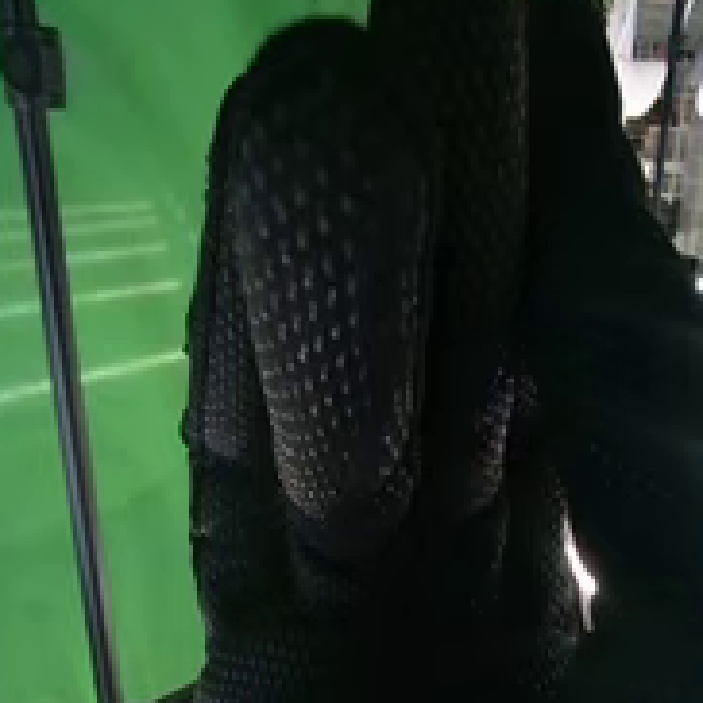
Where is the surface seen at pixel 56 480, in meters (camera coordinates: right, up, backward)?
(-0.733, -0.182, -1.121)

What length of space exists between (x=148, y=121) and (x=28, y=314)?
1.211 ft

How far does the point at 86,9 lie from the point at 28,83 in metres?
0.818

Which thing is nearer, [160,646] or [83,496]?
[83,496]

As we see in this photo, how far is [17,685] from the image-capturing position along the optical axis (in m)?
1.146

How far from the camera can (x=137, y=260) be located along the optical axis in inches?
43.76

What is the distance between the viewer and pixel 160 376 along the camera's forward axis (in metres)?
1.190

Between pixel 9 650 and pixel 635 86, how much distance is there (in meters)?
2.869

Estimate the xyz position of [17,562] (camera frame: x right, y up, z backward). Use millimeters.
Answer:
(-818, -292, -1109)

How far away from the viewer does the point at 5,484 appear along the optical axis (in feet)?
3.527

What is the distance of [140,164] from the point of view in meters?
1.082

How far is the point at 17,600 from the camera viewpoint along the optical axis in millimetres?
1121

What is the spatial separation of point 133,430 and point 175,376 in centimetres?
12.9

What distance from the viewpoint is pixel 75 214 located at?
1.034 metres

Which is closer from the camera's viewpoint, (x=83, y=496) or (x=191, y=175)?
(x=83, y=496)

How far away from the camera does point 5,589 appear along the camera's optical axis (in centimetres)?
110.5

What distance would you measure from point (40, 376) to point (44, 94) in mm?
921

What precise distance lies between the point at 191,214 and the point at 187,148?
0.092m

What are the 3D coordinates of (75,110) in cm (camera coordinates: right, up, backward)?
(-60.9, 30.0, -100.6)

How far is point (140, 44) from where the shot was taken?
104.0cm

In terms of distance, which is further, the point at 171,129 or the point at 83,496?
the point at 171,129
